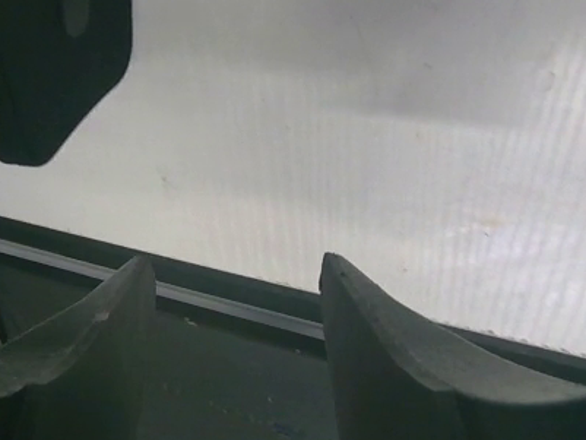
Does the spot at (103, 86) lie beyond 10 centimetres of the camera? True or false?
true
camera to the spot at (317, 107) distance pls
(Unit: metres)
0.190
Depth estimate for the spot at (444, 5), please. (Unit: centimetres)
15.9
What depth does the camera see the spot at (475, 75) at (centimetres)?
16.8
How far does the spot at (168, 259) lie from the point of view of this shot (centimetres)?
26.1
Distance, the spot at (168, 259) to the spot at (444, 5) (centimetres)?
16.2
